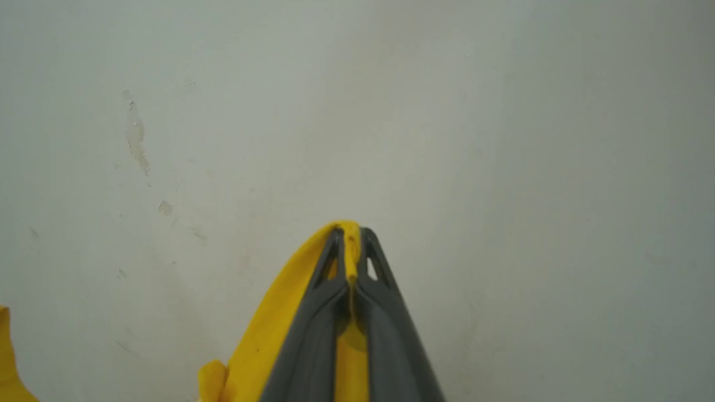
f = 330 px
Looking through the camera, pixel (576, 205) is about 31.4 centimetres away.
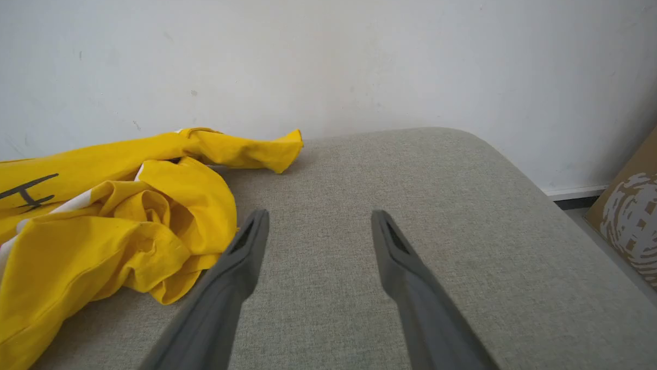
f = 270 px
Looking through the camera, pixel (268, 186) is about 29.5 centimetres away.
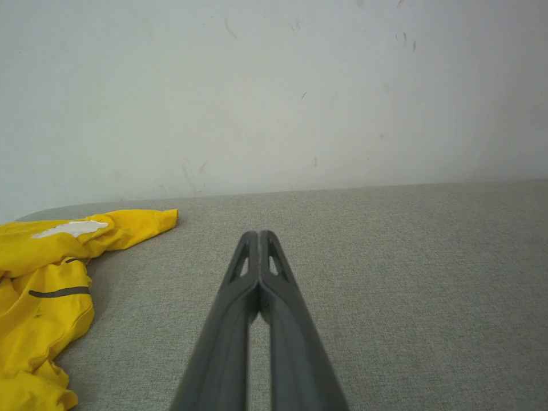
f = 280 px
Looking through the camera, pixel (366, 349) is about 22.6 centimetres away.
